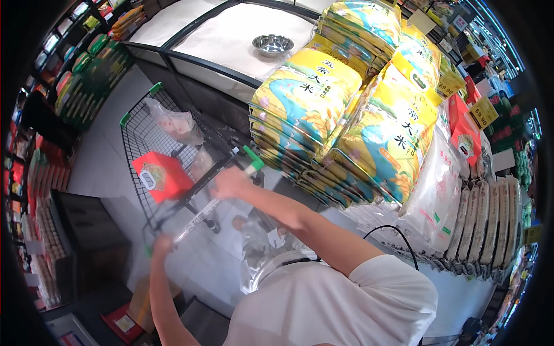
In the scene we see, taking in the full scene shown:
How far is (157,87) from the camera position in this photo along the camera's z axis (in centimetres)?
81.9

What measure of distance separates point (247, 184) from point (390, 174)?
41.5cm

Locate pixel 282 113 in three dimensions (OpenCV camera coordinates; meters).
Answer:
(0.023, -0.222, 0.568)

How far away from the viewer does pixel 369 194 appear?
61.3 cm

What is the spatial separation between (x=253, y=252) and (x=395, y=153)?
0.67 metres

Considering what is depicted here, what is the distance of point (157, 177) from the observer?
692mm

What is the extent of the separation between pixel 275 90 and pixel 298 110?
0.11m

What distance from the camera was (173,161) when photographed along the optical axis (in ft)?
3.20

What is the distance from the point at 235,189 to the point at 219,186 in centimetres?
5.1

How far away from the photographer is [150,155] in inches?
29.25

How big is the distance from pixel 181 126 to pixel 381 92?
85.8cm

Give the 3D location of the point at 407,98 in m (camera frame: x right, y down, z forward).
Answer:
(0.445, -0.273, 0.430)

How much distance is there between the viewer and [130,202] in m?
1.26

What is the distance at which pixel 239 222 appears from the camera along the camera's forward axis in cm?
145.2

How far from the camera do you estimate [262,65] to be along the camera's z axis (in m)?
0.78

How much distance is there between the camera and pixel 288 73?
0.57 meters

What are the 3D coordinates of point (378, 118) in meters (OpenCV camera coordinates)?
(0.305, -0.181, 0.439)

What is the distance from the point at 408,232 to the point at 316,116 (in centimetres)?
77.5
